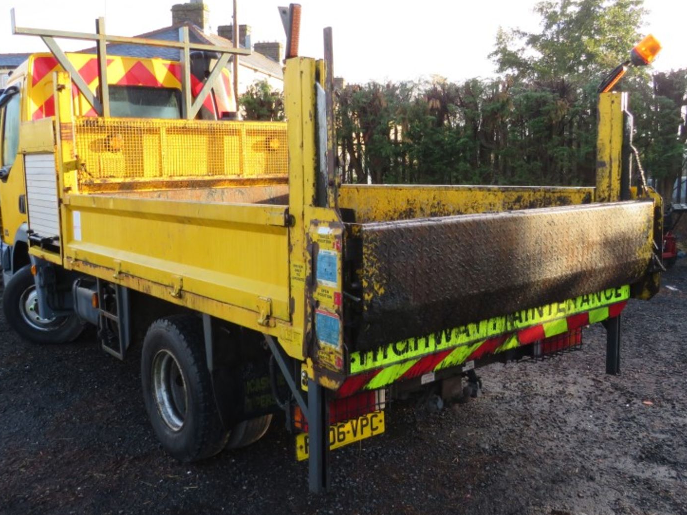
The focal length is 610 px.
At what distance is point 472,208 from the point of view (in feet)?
13.7

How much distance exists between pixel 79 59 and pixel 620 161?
4.33 meters

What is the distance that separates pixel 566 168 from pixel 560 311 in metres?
6.68

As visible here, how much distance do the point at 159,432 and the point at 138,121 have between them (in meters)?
2.32

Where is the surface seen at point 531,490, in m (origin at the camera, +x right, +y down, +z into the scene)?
(0.95, 1.17, 3.11)

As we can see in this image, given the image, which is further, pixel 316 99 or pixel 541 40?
pixel 541 40

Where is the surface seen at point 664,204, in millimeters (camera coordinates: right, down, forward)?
(4724, -784, 8888)

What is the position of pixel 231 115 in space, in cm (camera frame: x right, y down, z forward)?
(-110, -140, 603)

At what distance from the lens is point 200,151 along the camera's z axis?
4.94m

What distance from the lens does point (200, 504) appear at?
3107 mm

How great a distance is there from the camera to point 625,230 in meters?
3.16

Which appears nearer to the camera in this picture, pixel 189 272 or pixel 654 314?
pixel 189 272

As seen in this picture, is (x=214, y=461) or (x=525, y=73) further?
(x=525, y=73)

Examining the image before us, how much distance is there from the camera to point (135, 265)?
3559 mm

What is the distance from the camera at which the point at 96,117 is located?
4.60 metres

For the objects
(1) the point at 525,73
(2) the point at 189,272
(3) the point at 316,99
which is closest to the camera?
(3) the point at 316,99

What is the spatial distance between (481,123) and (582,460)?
7.19 meters

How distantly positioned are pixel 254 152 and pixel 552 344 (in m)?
3.05

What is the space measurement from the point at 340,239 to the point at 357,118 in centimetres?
886

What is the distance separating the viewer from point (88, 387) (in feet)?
15.7

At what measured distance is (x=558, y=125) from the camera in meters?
9.16

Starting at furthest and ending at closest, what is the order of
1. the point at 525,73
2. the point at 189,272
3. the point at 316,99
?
the point at 525,73 → the point at 189,272 → the point at 316,99

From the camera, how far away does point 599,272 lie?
3069 millimetres
